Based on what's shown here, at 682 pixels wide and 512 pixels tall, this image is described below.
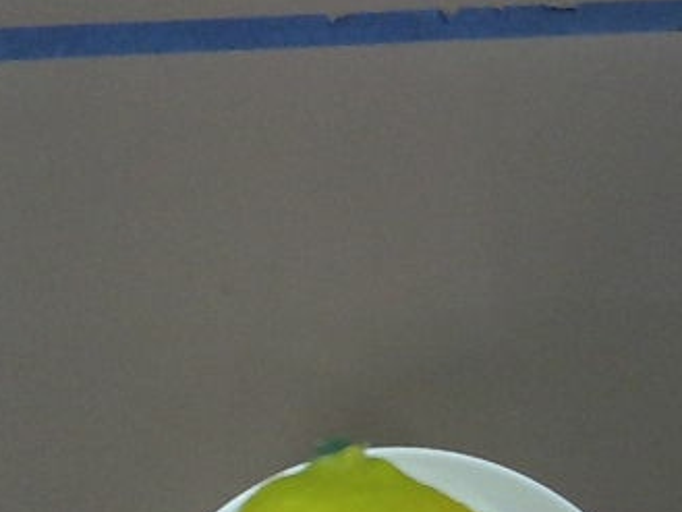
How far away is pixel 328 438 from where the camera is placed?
0.250 meters

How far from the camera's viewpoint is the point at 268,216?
0.851 feet

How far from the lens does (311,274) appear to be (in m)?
0.257

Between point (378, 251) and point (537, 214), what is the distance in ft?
0.147

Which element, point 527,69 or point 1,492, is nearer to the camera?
point 1,492

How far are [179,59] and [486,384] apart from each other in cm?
12.2

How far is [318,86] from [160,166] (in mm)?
49

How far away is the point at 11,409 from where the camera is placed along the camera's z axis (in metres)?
0.248

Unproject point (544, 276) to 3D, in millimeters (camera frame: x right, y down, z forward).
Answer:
(54, 6, 260)

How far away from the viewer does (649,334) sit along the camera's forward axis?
258 mm

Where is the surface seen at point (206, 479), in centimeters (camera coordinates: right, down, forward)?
(-3.5, 5.8, 24.7)

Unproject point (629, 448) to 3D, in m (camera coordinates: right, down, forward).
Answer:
(0.075, 0.050, 0.253)

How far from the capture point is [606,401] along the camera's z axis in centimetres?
25.5

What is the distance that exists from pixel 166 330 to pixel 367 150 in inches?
2.87

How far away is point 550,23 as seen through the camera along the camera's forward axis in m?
0.272

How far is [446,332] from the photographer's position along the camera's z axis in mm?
256

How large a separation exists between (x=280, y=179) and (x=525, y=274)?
0.232 feet

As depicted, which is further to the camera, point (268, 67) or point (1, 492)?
point (268, 67)

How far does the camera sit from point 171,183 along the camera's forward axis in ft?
0.852

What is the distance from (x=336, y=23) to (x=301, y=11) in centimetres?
1.0
